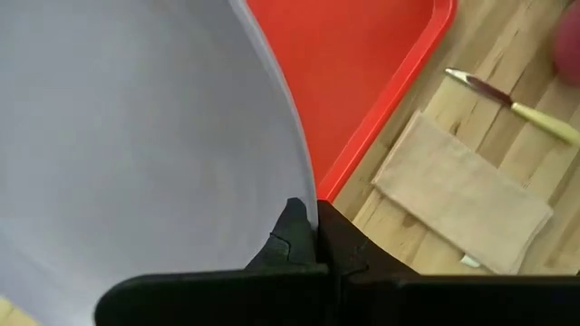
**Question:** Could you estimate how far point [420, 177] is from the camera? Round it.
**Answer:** Estimated at 39 cm.

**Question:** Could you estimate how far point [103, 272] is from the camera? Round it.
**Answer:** Estimated at 16 cm.

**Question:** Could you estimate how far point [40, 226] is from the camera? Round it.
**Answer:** Estimated at 15 cm.

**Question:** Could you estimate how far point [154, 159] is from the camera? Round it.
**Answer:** Estimated at 14 cm.

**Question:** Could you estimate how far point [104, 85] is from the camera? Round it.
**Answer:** Estimated at 12 cm.

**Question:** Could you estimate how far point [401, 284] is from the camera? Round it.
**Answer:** Estimated at 4 cm.

